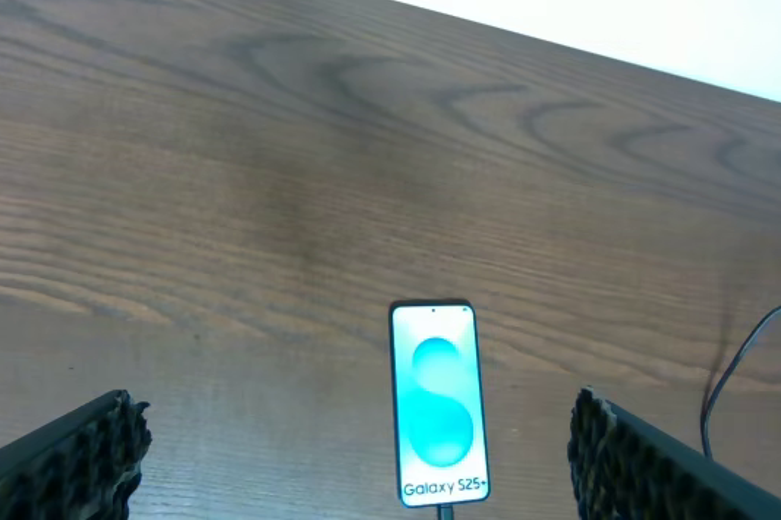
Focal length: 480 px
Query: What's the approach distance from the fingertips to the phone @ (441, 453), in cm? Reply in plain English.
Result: The forward distance from the fingertips along the tool axis to the phone @ (441, 453) is 20.1cm.
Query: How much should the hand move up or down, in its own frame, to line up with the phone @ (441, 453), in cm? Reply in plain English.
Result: The up/down move of the end effector in its own frame that lines it up with the phone @ (441, 453) is 23.6cm down.
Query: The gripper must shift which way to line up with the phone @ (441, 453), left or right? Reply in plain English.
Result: For alignment with the phone @ (441, 453), the direction of travel is right.
